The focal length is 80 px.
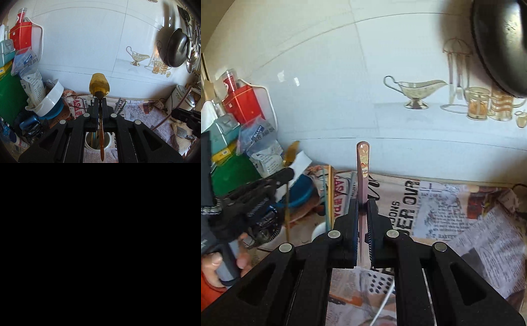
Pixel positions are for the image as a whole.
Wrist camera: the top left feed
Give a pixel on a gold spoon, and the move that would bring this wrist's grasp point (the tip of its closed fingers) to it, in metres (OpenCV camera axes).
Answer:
(99, 85), offset (-0.002, -0.027, -0.008)

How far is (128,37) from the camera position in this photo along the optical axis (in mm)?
258

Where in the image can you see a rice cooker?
[174, 98]

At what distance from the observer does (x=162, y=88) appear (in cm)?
41.6

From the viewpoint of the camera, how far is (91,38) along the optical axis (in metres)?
0.26

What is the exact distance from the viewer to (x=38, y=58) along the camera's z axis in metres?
0.27

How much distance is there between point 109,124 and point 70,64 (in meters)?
0.31

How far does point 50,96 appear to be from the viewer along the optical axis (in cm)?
21.1

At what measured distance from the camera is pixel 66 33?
0.783ft

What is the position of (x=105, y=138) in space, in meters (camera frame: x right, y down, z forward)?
(0.016, 0.192, 0.205)

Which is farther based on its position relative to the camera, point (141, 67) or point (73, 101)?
point (73, 101)

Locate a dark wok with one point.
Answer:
(175, 47)

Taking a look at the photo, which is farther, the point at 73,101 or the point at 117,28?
the point at 73,101

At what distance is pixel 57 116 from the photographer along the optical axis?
28.5 cm

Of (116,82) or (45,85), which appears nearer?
(45,85)

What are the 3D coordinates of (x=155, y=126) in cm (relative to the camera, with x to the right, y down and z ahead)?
(32.2, 27.3, 31.2)

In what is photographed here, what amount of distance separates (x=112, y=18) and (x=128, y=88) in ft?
1.15

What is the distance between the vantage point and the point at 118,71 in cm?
34.3

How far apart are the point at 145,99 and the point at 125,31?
426 mm

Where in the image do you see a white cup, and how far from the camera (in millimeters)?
(86, 144), 167 millimeters

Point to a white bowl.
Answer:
(50, 99)

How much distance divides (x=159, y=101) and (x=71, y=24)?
0.69 meters
